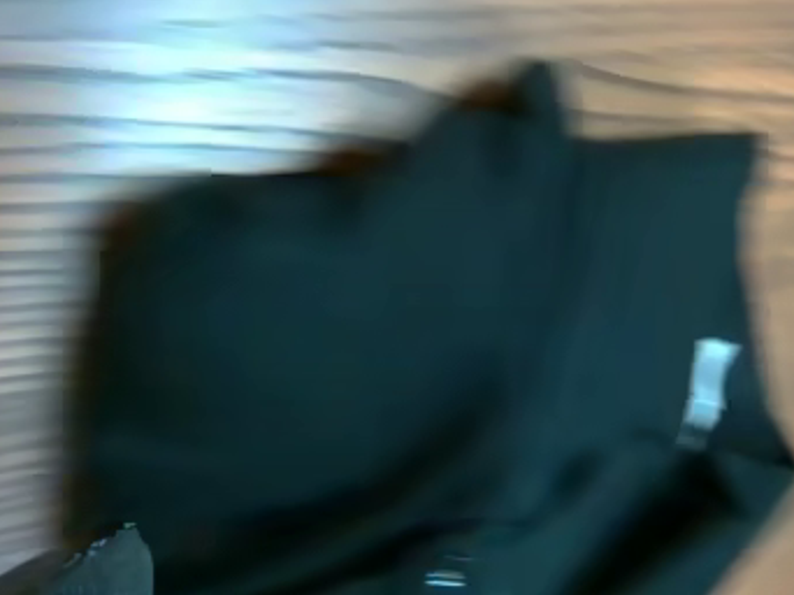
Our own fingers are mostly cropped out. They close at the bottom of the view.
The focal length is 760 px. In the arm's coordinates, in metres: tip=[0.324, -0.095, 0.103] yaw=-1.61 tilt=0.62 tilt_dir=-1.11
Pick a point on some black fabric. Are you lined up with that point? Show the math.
Black fabric: pixel (309, 433)
Spot straight below the gripper: (301, 397)
Offset right in the picture ≈ 0.002 m
Offset up in the picture ≈ -0.008 m
Picture right, in the arm's axes = (cos(yaw), sin(yaw)) = (cos(-1.61), sin(-1.61)) = (-0.039, -0.999)
Picture up, in the arm's axes = (-sin(yaw), cos(yaw)) = (0.999, -0.039)
Move = offset right × picture right + offset up × picture up = 0.002 × (-0.039, -0.999) + (-0.008) × (0.999, -0.039) = (-0.008, -0.002) m
Target = tip + move = (0.324, -0.095) + (-0.008, -0.002) = (0.316, -0.097) m
Length of the move = √((-0.008)² + (-0.002)²) = 0.008 m
Lined up (within 0.02 m)? 0.008 < 0.02, so yes
